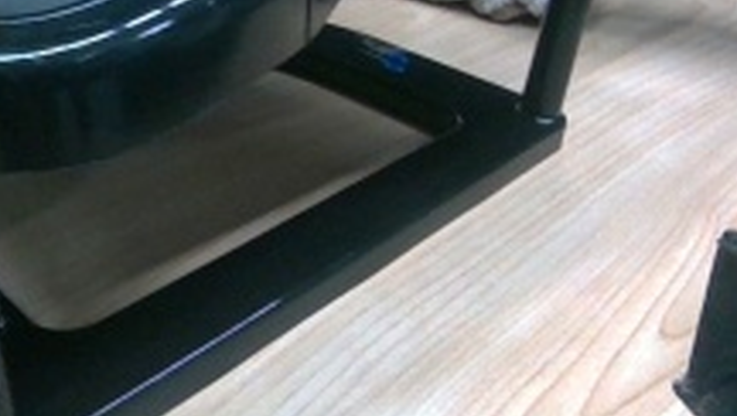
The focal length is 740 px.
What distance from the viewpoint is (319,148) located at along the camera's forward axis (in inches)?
11.92

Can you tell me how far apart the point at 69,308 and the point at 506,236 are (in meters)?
0.149

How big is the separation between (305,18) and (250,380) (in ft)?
0.325

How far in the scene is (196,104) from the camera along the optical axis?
12.8 cm

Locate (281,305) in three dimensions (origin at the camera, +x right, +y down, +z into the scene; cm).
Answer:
(-2.5, 2.8, 20.9)

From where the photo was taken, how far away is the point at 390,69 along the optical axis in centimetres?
34.6

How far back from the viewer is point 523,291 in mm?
243

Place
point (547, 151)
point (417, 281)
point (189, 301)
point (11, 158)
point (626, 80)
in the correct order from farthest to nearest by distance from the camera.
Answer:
1. point (626, 80)
2. point (547, 151)
3. point (417, 281)
4. point (189, 301)
5. point (11, 158)

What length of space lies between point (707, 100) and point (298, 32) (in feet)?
0.982

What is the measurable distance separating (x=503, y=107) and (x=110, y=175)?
0.544 ft

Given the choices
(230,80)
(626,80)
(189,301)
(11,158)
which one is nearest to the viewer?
(11,158)

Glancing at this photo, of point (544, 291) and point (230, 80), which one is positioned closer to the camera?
point (230, 80)

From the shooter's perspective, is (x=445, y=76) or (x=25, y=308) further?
(x=445, y=76)

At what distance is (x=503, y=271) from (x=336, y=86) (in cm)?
13.8

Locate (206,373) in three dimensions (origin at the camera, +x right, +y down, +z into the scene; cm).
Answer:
(-4.3, 4.4, 19.1)

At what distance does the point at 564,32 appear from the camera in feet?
0.987

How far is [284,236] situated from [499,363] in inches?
2.93

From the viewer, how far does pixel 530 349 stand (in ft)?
0.727

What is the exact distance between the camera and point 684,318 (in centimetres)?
24.2

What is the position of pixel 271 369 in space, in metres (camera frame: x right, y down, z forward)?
(-0.027, 0.045, 0.201)

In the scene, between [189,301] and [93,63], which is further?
[189,301]

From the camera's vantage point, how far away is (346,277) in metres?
0.229

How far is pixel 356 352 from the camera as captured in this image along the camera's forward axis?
21.0cm
